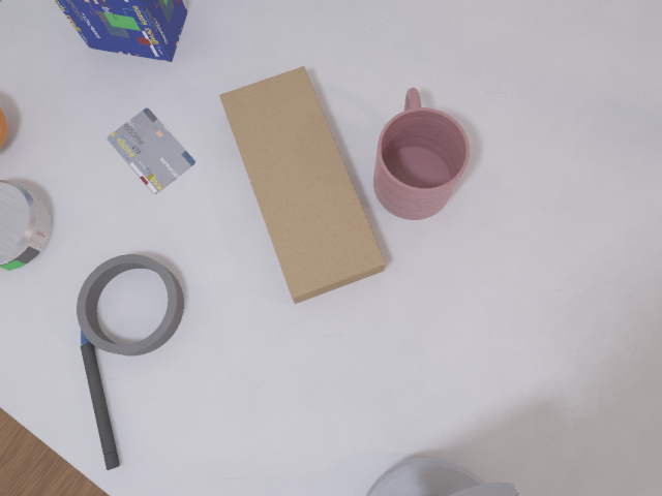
nearer the camera? the card at (151, 151) or the marker at (99, 404)
the marker
depth of the mug at (419, 160)
Report lengths in centimetres. No need to be exact. Say it as you would aloud.
fifty-five centimetres
The marker at (99, 404) is how far from pixel (608, 445) (centimetres)? No need to be exact. Say it as you would aloud.
forty-five centimetres
Is the camera more than 80 centimetres away from pixel (429, 164)? Yes or no?
no
